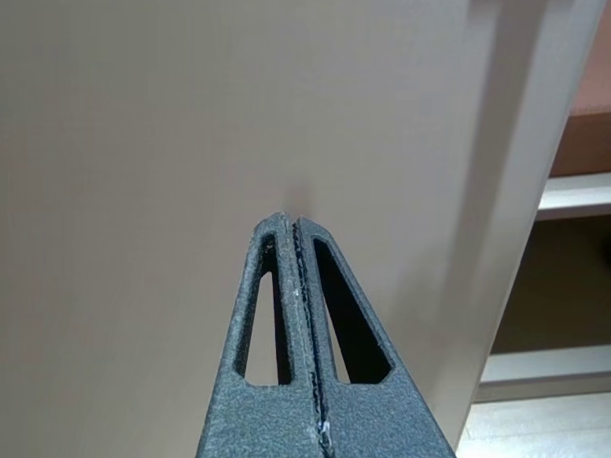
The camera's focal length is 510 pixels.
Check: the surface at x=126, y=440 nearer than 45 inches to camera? Yes
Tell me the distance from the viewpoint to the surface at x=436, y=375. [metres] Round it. 0.67 metres
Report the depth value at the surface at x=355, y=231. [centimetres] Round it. 50 centimetres
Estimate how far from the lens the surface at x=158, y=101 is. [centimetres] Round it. 39 centimetres
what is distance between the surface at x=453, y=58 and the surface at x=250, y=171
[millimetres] 180 millimetres
